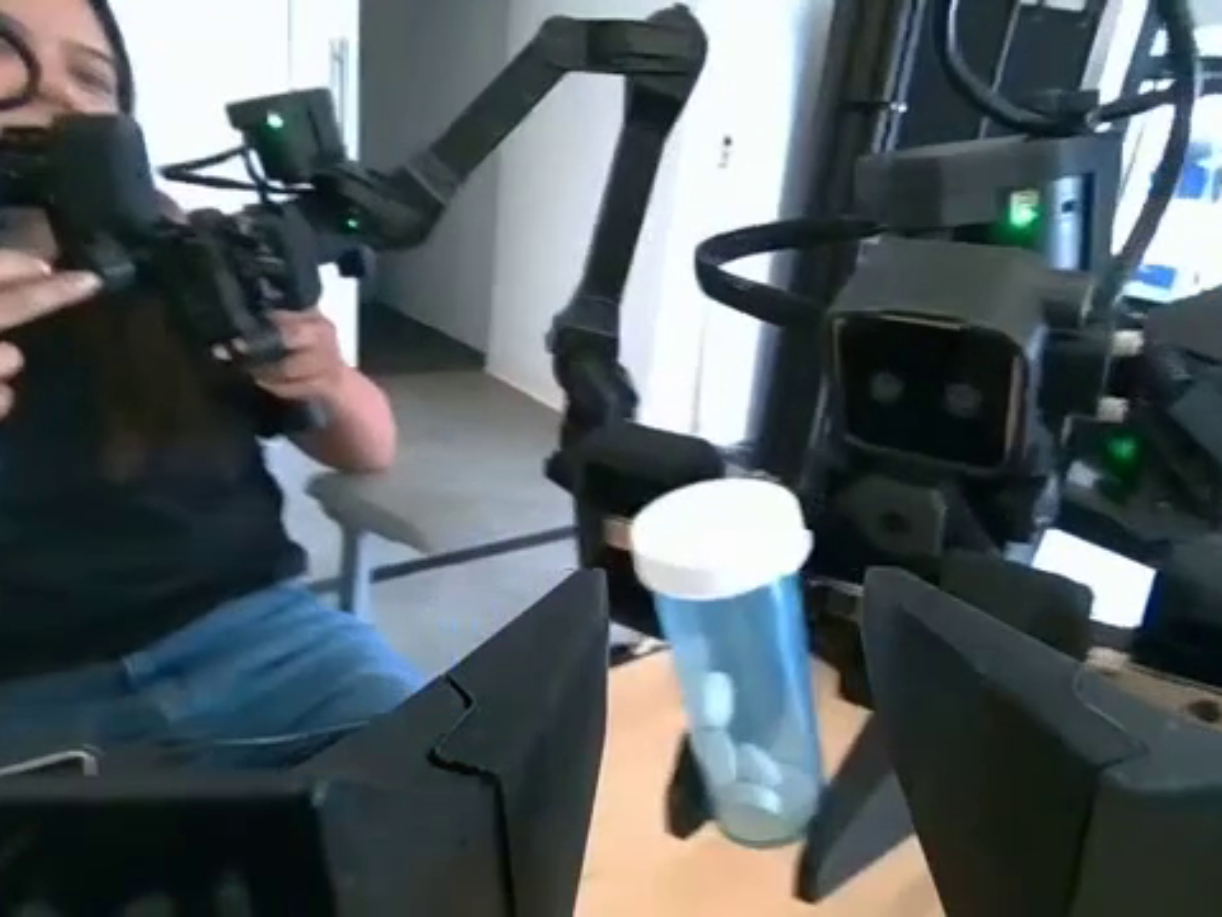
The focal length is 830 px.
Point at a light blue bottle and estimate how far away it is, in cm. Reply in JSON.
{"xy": [719, 536], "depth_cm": 13.3}
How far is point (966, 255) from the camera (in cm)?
18.7
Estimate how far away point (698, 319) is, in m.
3.01
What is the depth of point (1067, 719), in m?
0.07
